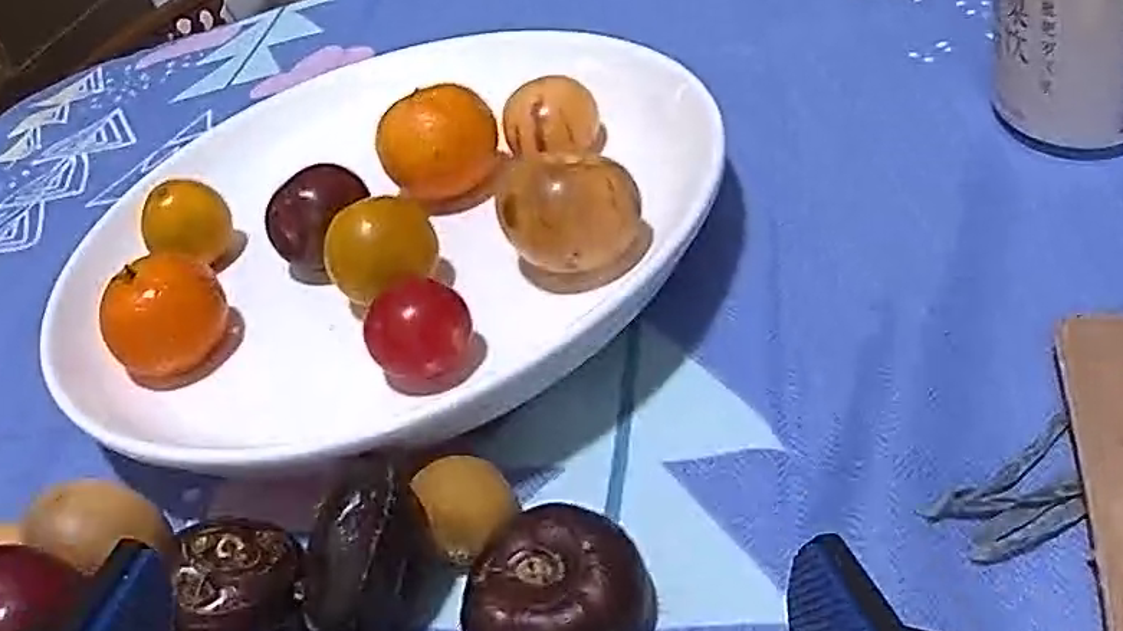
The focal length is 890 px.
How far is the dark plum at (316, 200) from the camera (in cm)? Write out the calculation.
Real size ≈ 4.0 cm
Edges: (287, 264), (334, 164)
Size in pixels = sqrt((334 - 287)^2 + (264 - 164)^2) = 110 px
Distance = focal length * real size / size in pixels = 890 * 4.0 / 110 = 32.4 cm
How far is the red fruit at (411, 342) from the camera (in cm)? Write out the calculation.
Real size ≈ 3.1 cm
Edges: (374, 361), (470, 313)
Size in pixels = sqrt((470 - 374)^2 + (361 - 313)^2) = 107 px
Distance = focal length * real size / size in pixels = 890 * 3.1 / 107 = 25.8 cm
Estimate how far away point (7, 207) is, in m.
0.525
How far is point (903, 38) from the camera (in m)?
0.366
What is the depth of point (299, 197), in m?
0.309
